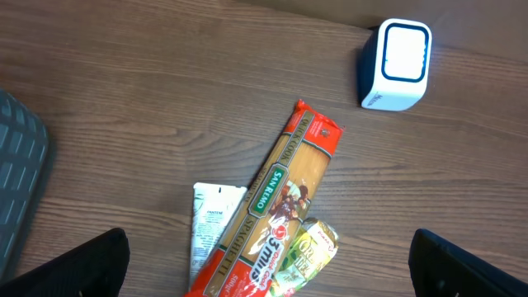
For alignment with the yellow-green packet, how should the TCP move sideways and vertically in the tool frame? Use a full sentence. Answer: The gripper is lined up with the yellow-green packet once it moves 60 mm to the right and 194 mm down.
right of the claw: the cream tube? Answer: no
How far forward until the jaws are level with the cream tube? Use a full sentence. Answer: Ignoring sideways offset, the cream tube is ahead of the fingertips along the gripper's axis by 233 mm.
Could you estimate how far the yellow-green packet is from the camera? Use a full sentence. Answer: The distance between the lens and the yellow-green packet is 340 mm.
